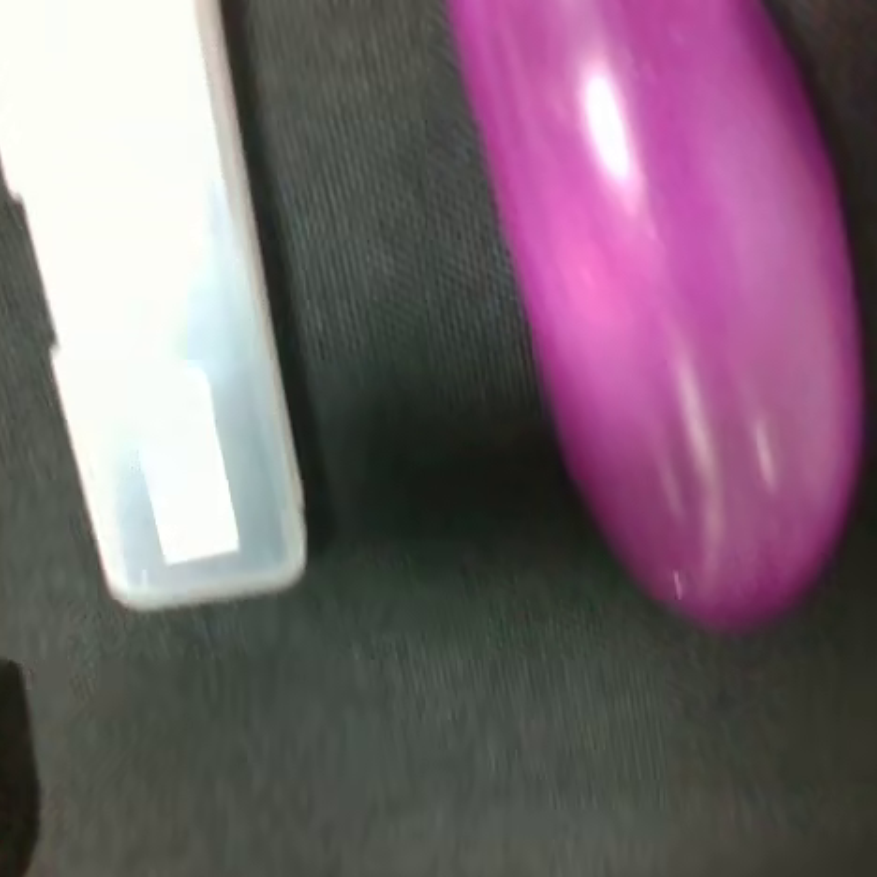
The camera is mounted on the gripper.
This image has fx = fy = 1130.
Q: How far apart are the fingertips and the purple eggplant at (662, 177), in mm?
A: 78 mm.
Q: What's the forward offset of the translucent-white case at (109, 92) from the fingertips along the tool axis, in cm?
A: About 7.3 cm along the axis.
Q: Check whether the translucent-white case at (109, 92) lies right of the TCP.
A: No
